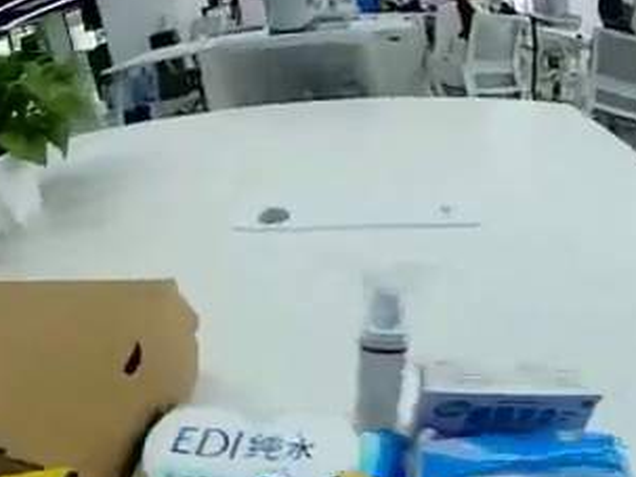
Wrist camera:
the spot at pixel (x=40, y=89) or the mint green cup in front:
Not in this picture.
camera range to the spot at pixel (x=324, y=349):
13.5 inches.
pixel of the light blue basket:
Not in frame.
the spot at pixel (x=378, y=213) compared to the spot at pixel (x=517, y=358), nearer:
The spot at pixel (x=517, y=358).
